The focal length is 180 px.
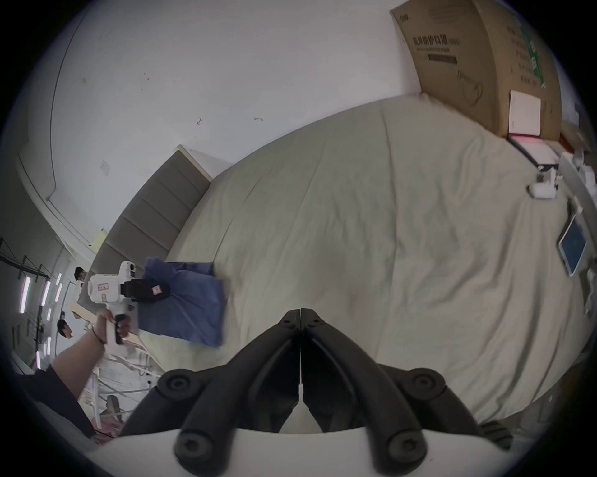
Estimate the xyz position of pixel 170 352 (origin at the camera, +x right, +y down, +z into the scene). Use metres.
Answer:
(-0.378, 0.338, 0.358)

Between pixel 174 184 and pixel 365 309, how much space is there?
1.187 meters

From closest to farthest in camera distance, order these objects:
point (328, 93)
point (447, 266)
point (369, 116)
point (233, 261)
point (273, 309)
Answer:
point (447, 266), point (273, 309), point (233, 261), point (369, 116), point (328, 93)

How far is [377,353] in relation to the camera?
18.4cm

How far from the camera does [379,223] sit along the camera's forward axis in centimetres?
29.3

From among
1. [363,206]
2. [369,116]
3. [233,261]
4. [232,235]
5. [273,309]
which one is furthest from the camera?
[369,116]

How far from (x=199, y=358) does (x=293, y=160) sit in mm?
684

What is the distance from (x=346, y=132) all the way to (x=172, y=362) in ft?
3.122

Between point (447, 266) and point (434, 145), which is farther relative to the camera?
point (434, 145)

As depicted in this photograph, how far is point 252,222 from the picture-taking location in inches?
19.55

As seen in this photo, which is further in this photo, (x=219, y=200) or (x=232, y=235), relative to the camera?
(x=219, y=200)

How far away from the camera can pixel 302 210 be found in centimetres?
41.6

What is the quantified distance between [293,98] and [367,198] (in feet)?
2.615

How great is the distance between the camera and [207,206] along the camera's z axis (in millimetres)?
825

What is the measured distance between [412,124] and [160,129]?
4.876 ft

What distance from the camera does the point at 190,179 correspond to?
39.93 inches

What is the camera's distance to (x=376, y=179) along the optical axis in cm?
35.7

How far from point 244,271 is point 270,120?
0.888 metres

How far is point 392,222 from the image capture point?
28.0 cm

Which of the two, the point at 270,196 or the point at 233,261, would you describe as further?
the point at 270,196

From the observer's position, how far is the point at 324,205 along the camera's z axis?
38.7cm

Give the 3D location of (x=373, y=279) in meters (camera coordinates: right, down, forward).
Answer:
(0.112, 0.062, 0.245)

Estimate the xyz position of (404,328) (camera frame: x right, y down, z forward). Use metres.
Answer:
(0.140, 0.118, 0.186)
